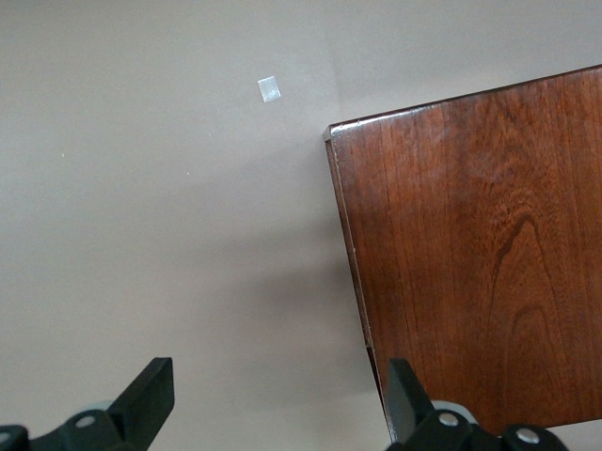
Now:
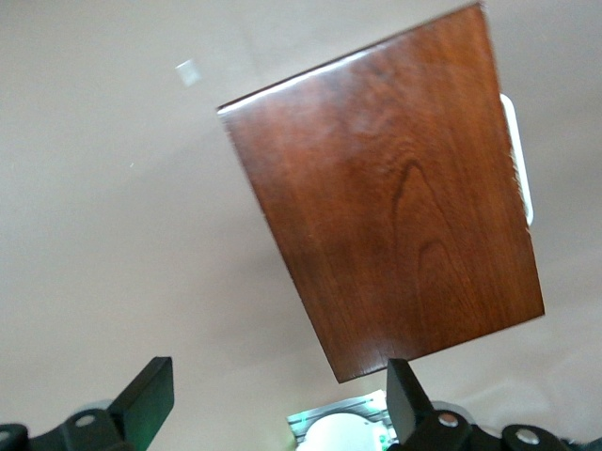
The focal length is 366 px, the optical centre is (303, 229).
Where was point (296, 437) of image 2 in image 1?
out of view
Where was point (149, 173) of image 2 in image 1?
[204, 184]
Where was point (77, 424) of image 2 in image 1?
on the gripper
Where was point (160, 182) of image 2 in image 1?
[214, 196]
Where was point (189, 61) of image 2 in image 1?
[272, 77]
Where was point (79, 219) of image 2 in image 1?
[118, 221]
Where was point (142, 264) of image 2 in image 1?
[175, 280]
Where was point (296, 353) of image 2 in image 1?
[321, 404]
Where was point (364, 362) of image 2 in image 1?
hidden
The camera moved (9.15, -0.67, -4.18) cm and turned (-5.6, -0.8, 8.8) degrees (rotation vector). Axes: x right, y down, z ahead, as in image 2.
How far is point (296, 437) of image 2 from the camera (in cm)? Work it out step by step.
In image 1: out of view, so can't triangulate
Depth by eye ≈ 73.9 cm
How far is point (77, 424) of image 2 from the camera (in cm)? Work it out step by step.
In image 1: it moves with the camera, so can't triangulate
Depth by eye ≈ 10.3 cm
